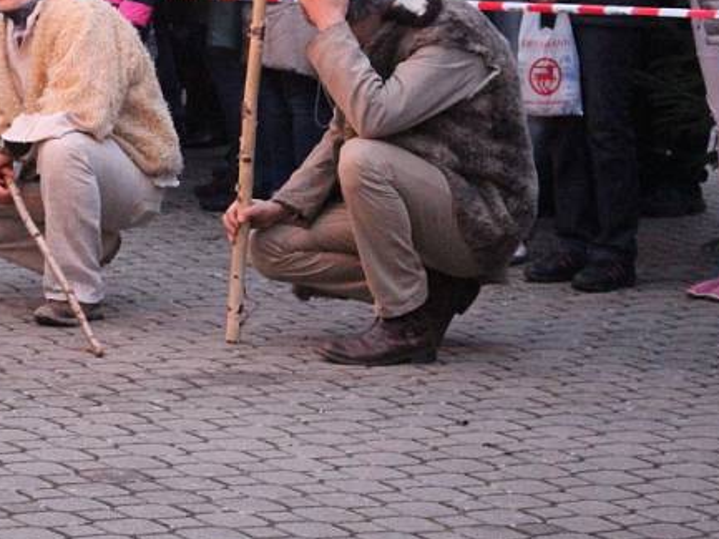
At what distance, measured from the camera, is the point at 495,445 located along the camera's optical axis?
11.7m

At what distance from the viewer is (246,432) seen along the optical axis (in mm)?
11739

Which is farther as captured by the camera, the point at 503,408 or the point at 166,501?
the point at 503,408

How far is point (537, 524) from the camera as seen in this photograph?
10.4 metres

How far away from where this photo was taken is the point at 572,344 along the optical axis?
14.1 meters

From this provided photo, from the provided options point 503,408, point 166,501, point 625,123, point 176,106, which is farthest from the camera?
point 176,106

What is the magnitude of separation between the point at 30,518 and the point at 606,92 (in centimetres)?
589

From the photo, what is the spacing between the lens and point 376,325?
43.9 ft

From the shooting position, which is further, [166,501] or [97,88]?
[97,88]

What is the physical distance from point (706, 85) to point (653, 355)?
72.5 inches

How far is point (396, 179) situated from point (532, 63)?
2637 millimetres

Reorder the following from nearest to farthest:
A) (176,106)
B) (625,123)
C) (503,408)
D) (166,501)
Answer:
(166,501), (503,408), (625,123), (176,106)

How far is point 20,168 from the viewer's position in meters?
14.4

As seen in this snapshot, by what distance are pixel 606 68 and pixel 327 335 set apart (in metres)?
2.06

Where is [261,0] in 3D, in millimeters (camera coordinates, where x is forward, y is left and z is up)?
(13981, 349, 960)

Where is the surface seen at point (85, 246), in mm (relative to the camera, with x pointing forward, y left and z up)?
(14235, 996, 84)

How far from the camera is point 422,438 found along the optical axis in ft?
38.5

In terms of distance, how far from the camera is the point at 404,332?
13.3 meters

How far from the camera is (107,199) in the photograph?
47.1ft

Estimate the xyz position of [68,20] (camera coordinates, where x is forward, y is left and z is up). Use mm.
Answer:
(14214, 1056, 905)

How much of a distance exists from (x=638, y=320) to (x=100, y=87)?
2.26m

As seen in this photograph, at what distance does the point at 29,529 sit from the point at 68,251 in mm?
4268

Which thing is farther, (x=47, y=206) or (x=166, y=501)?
(x=47, y=206)
